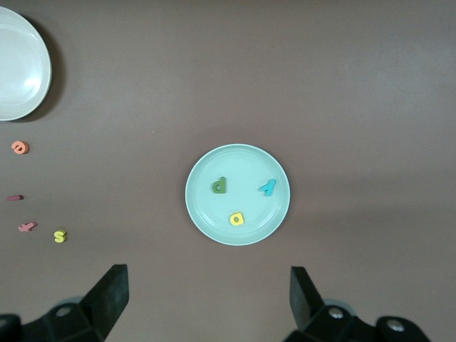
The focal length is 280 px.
(1) In a selfie-style mirrored version of this photo, is the cream-white plate at (24, 55) on the right side?
Solution: Yes.
(2) If this photo were rotated a quarter turn anticlockwise, which part would the cream-white plate at (24, 55) end up in, bottom or top?
Solution: Bottom.
